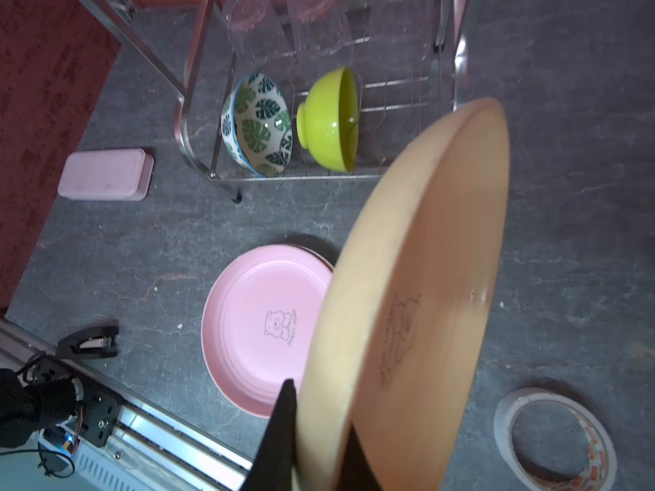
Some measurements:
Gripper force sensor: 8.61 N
Give the depth of the surface at x=492, y=89 relative to the camera. Answer: approx. 410 millimetres
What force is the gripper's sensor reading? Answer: The gripper's force sensor reads 8.61 N.
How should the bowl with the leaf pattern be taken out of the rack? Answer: Grip it gently by the rim and lift it clear of the wires without knocking the bowl beside it.
Which is nearest the camera out of the surface at x=587, y=143 and the surface at x=560, y=426? Answer: the surface at x=560, y=426
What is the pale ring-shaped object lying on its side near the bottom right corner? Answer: It looks like a roll of tape.
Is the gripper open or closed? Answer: Closed on a plate
